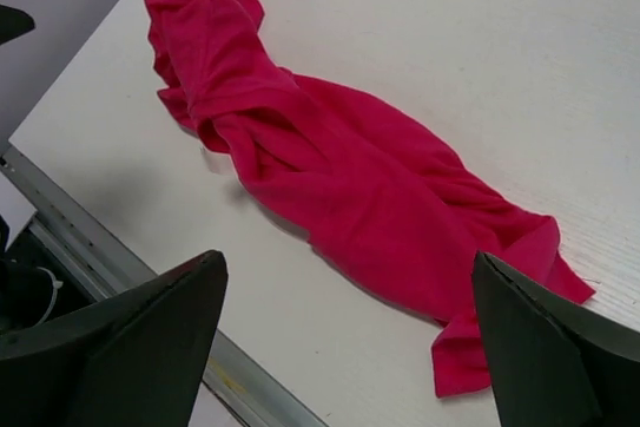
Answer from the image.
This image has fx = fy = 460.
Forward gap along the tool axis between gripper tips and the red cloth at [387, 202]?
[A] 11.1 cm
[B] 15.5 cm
B
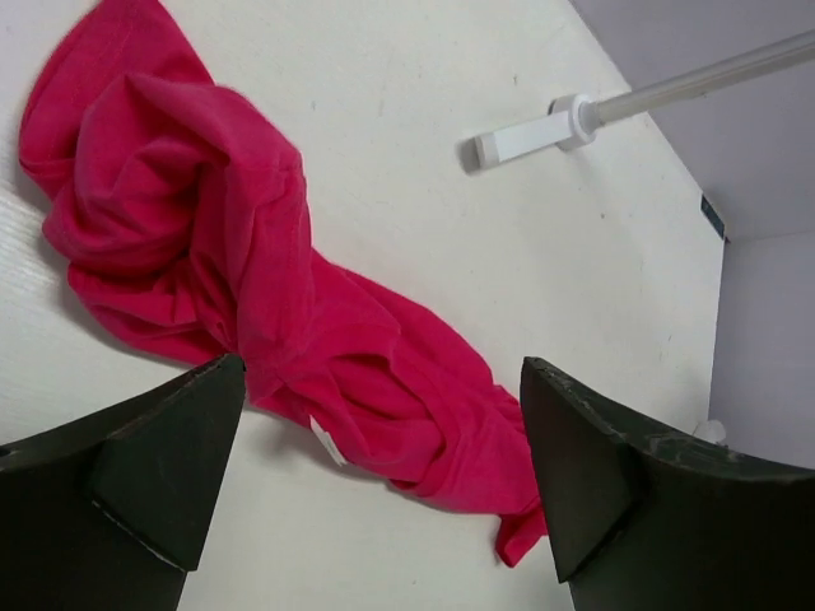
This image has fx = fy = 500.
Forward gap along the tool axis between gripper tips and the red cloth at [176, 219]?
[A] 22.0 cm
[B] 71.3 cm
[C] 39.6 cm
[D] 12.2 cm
D
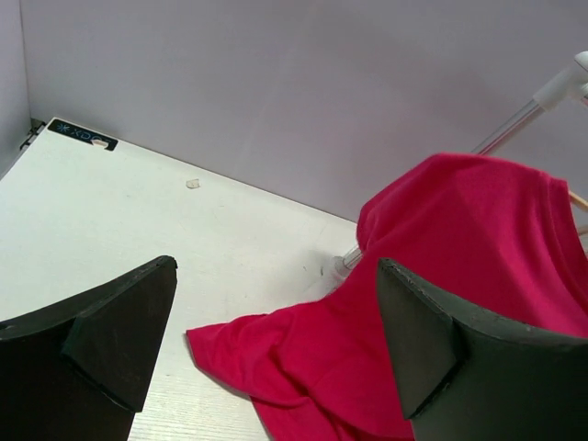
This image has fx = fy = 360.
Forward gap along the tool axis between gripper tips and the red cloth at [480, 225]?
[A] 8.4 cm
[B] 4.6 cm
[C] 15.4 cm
C
